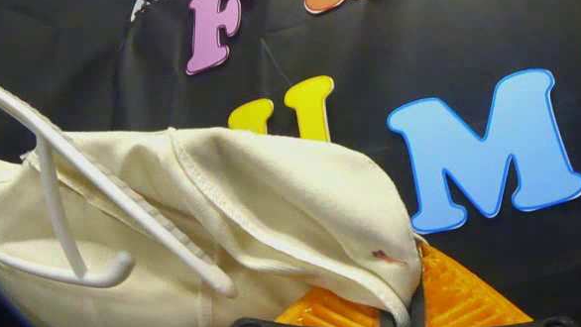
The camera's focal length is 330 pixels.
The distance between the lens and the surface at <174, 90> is 925 millimeters.
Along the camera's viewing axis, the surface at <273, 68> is 757 millimeters out.
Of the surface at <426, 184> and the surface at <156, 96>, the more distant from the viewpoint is the surface at <156, 96>.
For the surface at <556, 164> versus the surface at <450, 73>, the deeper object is the surface at <450, 73>.
